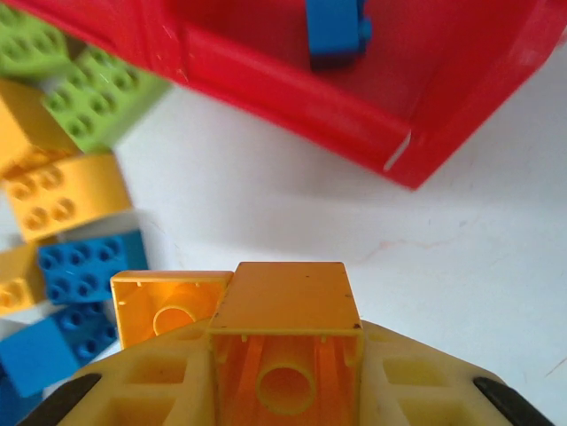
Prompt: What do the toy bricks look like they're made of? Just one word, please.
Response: Plastic

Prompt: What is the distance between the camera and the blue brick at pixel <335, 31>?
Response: 13.3 centimeters.

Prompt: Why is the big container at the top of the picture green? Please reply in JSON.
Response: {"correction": "The container at the top is not green; it is red."}

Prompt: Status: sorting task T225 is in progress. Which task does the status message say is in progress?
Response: The task in progress is T225.

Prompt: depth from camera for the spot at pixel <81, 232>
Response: 19.4 centimeters.

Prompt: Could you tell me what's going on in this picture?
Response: A gripper is at the bottom of the view by some orange toy bricks, with more colourful bricks on the left and a container at the top, all on a pale surface.

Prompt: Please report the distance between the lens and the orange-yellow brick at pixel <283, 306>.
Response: 7.7 centimeters.

